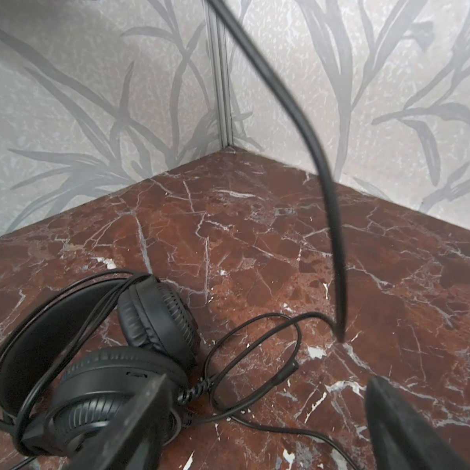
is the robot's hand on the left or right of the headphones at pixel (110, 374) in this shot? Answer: Right.
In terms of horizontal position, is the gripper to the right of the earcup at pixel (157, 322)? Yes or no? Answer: Yes.
